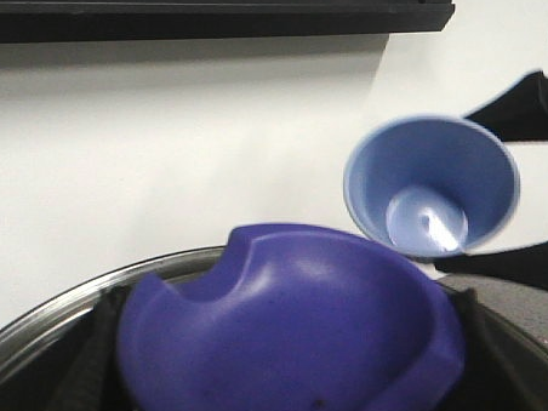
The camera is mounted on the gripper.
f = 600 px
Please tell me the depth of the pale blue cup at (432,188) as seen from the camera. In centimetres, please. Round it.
35
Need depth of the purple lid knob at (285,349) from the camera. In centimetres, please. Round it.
10
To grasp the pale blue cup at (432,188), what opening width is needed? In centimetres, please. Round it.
9
